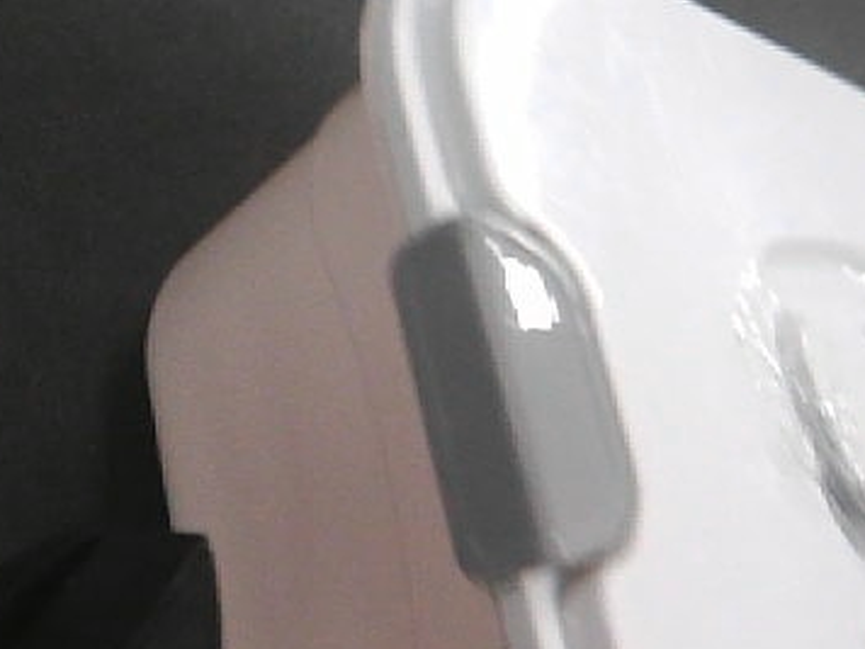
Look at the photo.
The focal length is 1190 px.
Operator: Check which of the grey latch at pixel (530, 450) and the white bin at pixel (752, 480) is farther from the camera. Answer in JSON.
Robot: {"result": "white bin"}
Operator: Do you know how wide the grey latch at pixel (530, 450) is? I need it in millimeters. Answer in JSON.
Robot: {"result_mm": 34}
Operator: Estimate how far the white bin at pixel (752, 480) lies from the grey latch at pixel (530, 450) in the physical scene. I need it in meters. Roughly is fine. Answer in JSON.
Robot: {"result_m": 0.06}
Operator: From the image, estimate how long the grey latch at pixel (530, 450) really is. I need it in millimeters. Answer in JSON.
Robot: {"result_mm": 65}
